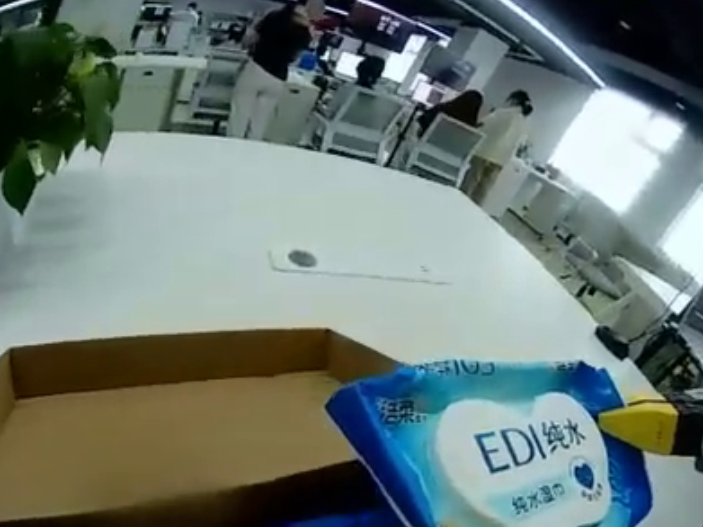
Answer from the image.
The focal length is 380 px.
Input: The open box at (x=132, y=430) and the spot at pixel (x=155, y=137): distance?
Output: The segment joining the open box at (x=132, y=430) and the spot at pixel (x=155, y=137) has a length of 0.81 m.
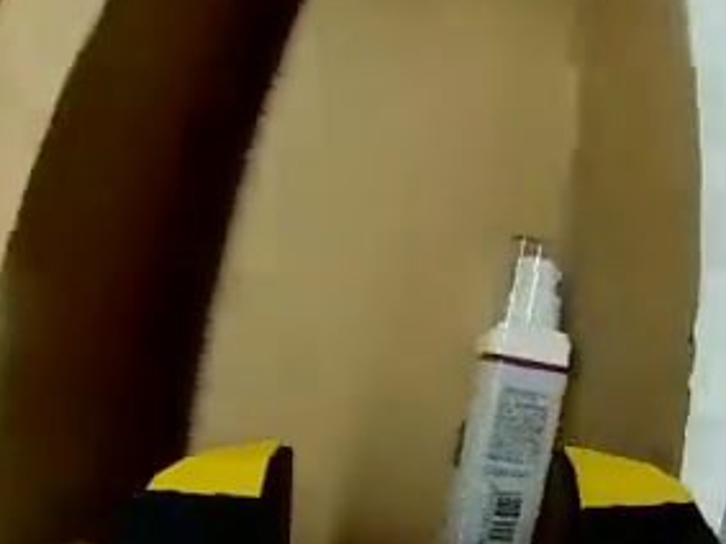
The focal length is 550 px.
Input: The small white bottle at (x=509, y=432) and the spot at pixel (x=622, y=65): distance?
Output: The segment joining the small white bottle at (x=509, y=432) and the spot at pixel (x=622, y=65) has a length of 0.13 m.
